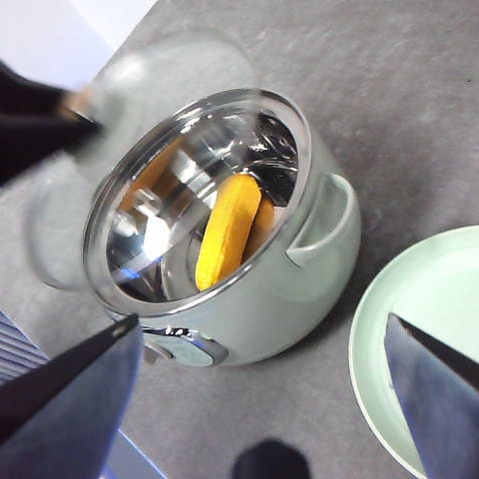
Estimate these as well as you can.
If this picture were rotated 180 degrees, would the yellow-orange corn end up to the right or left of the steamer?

Right.

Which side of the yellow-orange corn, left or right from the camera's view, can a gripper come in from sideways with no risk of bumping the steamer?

Left.

